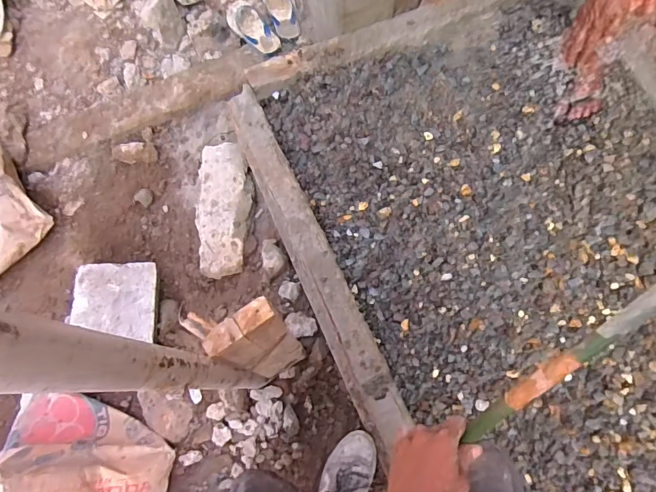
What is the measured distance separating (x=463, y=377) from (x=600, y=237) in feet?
1.628

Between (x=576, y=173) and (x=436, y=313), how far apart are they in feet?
1.678

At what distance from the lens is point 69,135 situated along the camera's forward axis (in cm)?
140.6

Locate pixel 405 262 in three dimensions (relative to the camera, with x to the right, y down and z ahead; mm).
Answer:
(188, 39, 1130)

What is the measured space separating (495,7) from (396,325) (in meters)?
0.972

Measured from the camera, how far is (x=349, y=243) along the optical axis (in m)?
1.139

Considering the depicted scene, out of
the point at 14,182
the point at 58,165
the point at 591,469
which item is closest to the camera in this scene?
the point at 591,469

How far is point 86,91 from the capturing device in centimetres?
140.5

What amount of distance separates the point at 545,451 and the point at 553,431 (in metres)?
0.051

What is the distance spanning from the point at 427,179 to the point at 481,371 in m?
0.487

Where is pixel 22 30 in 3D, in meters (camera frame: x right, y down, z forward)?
(-0.936, -0.661, 1.398)

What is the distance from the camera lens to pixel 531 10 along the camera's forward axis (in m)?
1.348

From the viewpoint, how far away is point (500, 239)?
43.53 inches

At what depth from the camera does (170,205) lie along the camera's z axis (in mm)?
1344

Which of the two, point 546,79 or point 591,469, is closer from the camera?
point 591,469

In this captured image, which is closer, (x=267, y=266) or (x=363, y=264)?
(x=363, y=264)

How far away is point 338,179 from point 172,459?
0.759 metres

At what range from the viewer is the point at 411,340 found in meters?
1.097

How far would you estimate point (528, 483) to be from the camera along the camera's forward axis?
986 millimetres

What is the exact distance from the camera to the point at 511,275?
3.640 feet

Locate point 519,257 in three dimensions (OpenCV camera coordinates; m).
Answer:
(0.454, 0.025, 1.110)

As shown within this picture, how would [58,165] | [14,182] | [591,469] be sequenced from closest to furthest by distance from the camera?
[591,469] < [14,182] < [58,165]
